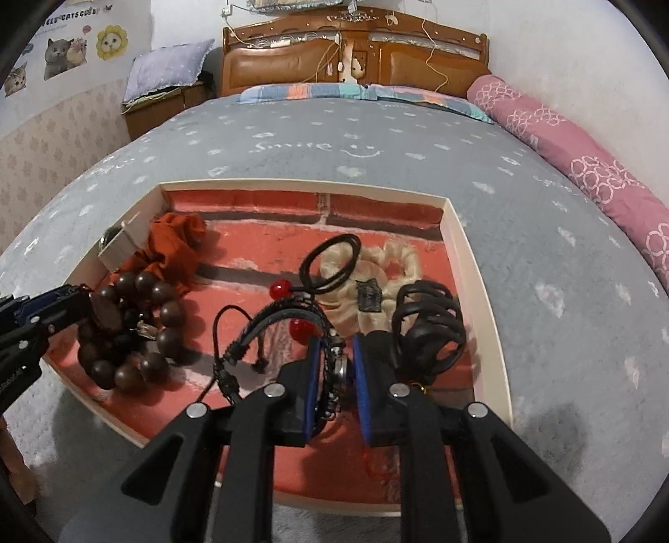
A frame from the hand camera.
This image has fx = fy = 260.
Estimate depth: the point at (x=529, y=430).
The point at (x=529, y=430) sits about 103 millimeters away.
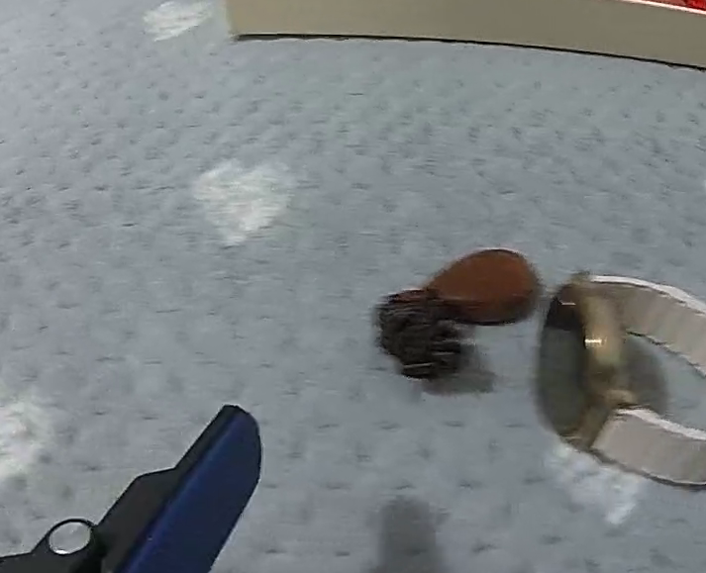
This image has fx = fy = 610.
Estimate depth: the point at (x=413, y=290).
The point at (x=413, y=290) sits about 189 millimeters away.
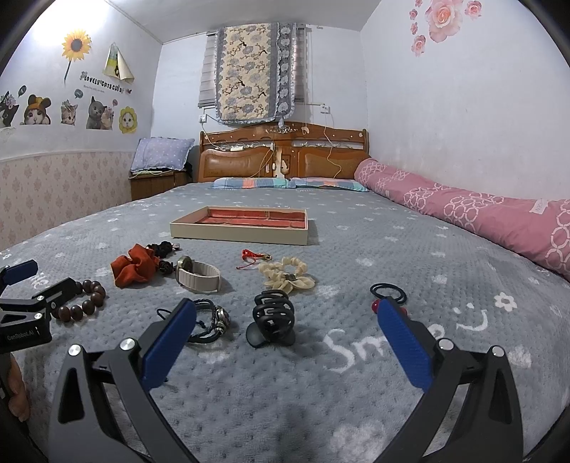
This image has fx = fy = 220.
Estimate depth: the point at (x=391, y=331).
The point at (x=391, y=331) sits about 90 millimeters away.
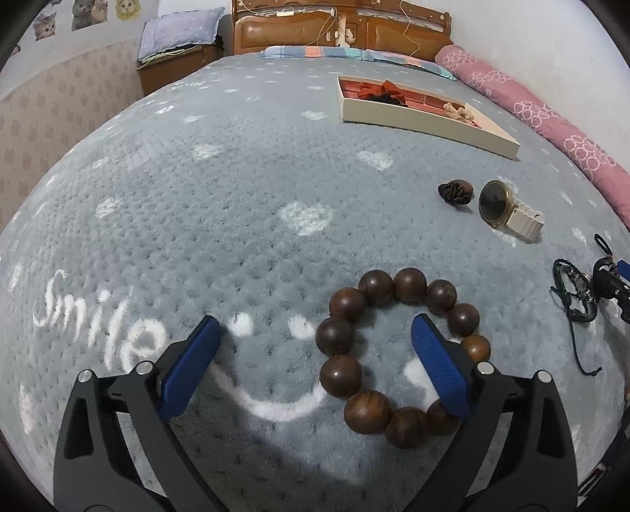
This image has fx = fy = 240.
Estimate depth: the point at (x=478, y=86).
The point at (x=478, y=86) sits about 942 millimeters away.
